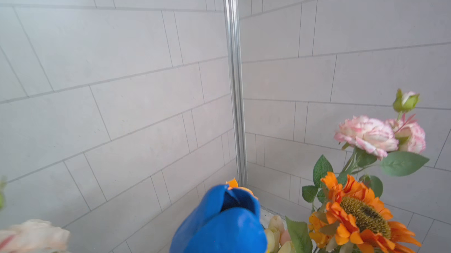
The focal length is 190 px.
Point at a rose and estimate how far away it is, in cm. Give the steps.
Location: (364, 132)
Opposite edges: (362, 149), (376, 119)
Size in the image = √((376 - 362)² + (149 - 119)²) = 33 px
True size ≈ 4.9 cm
Depth = focal length · true size / size in the image = 190 · 4.9 / 33 = 28.2 cm
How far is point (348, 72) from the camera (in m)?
0.49
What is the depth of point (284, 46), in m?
0.57
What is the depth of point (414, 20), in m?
0.40
